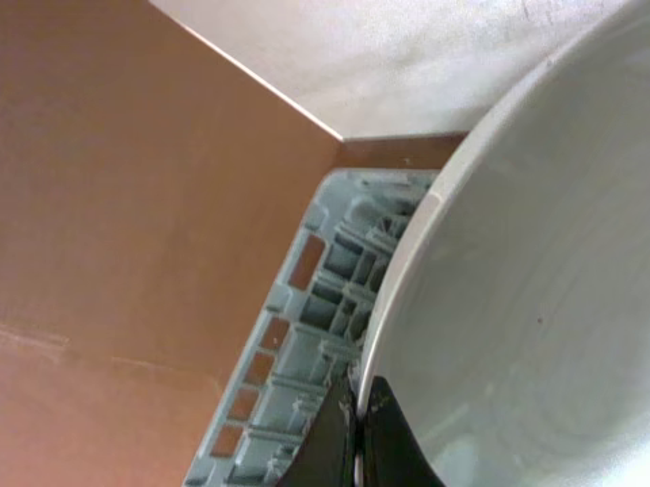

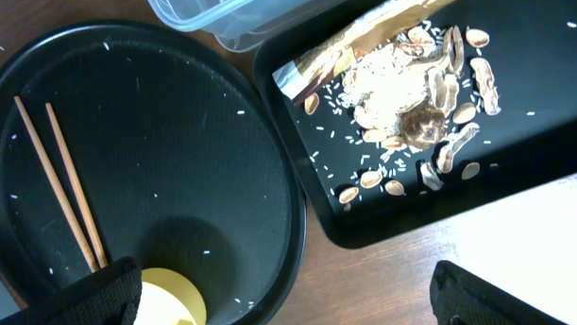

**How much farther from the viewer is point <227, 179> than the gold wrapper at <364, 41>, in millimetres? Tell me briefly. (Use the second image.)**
By about 58 mm.

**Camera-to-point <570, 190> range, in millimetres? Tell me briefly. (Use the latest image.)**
Roughly 269 mm.

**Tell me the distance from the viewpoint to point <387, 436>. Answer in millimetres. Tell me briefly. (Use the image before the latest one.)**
66 mm, roughly.

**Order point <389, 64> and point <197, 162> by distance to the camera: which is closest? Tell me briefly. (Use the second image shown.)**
Closer: point <389, 64>

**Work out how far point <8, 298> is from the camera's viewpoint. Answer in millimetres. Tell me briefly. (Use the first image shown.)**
Roughly 515 mm.

